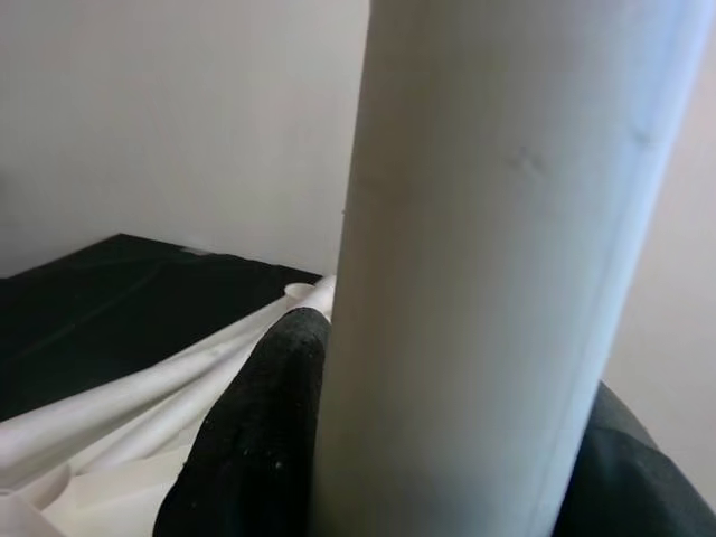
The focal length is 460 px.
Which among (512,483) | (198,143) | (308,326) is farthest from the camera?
(198,143)

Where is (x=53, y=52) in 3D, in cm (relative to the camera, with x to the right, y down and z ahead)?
(-54.3, -39.0, 78.3)

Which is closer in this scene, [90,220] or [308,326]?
[308,326]

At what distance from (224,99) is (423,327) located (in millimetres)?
808

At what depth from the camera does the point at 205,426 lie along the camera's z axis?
0.065 metres

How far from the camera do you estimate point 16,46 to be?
78.8 centimetres

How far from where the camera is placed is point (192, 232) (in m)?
0.845

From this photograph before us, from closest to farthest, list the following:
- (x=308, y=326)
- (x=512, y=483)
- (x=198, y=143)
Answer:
(x=512, y=483)
(x=308, y=326)
(x=198, y=143)

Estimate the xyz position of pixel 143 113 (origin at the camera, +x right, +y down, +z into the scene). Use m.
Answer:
(-0.385, -0.282, 0.788)

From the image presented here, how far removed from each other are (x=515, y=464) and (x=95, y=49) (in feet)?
3.142

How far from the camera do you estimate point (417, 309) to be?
60 mm

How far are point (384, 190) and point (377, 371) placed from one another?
0.078 feet

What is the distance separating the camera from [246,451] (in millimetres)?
60

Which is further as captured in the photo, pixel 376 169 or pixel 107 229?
pixel 107 229

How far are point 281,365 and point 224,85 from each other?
0.799 meters

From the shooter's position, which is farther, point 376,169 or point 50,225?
point 50,225

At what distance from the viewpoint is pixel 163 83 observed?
773mm

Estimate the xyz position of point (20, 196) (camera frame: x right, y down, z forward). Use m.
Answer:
(-0.668, -0.153, 0.875)

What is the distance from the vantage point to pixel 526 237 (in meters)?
0.057

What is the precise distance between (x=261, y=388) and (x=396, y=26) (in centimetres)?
5.3

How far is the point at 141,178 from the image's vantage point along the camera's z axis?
0.823 meters

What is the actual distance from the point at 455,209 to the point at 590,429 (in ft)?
0.116

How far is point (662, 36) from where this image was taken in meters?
0.051
